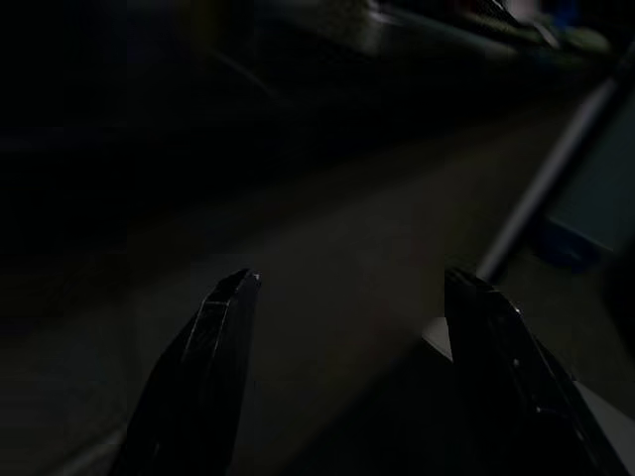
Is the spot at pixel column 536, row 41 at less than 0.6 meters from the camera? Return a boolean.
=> false
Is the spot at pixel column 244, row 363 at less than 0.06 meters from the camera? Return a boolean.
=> false
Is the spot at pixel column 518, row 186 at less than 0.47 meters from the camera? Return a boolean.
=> false
